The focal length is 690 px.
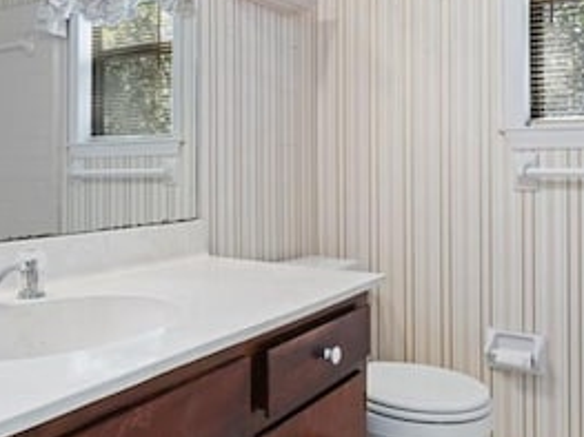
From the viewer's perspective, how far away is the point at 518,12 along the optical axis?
2.28 meters

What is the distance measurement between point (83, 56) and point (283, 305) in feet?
2.56

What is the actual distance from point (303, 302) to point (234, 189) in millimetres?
874

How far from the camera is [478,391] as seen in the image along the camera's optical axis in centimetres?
202

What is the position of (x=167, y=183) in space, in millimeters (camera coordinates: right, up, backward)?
(-346, 100, -1879)

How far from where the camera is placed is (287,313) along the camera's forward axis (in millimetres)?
1274

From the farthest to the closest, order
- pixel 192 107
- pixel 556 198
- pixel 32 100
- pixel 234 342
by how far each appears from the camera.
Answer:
pixel 556 198 > pixel 192 107 > pixel 32 100 > pixel 234 342

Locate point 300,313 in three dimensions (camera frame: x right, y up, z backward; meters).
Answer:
(0.01, -0.18, -1.33)

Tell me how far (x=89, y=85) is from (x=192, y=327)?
77 centimetres

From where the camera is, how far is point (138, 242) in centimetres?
177

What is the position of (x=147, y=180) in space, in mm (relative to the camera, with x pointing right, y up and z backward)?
(-387, 102, -1808)

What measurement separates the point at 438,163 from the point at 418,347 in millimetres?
663

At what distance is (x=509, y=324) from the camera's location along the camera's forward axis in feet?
7.80

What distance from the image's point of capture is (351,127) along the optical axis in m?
2.61

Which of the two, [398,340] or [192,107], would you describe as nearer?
[192,107]

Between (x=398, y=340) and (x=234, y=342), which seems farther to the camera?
(x=398, y=340)

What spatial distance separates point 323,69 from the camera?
2.63 m

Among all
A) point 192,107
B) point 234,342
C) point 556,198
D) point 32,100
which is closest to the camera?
point 234,342

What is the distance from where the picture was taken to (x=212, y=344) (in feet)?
3.48

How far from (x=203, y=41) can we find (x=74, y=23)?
48 centimetres

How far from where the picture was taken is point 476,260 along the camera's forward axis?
95.2 inches

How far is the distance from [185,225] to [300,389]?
0.73 meters
